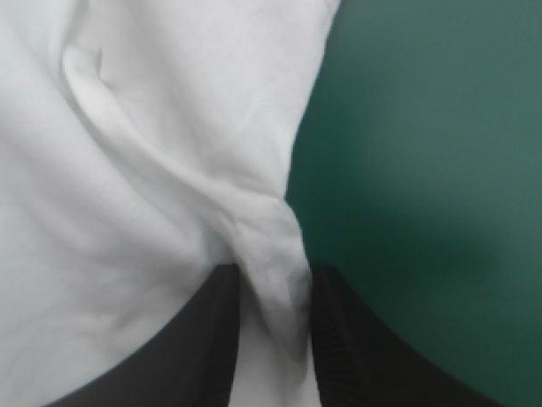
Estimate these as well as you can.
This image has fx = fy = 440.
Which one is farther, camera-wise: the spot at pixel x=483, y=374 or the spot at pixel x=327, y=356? spot at pixel x=483, y=374
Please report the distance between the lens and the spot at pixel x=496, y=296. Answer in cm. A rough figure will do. 11
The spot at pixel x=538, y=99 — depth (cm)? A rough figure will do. 10
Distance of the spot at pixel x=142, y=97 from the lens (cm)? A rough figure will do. 10
